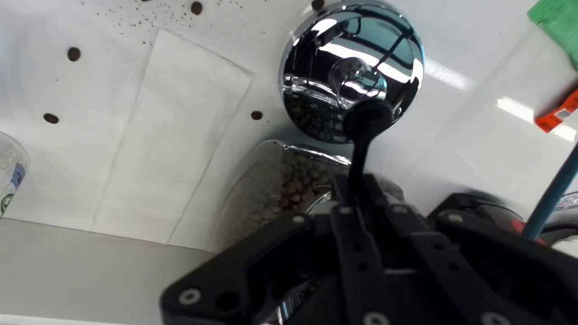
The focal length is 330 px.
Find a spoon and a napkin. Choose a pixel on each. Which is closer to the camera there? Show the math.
Spoon: pixel (368, 118), depth ≈ 13.5 cm
Napkin: pixel (180, 131), depth ≈ 30.9 cm
Comparison: 13.5 < 30.9
Closer to the camera: spoon
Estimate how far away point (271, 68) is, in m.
0.287
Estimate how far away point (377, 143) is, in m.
0.349
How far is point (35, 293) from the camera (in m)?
0.303
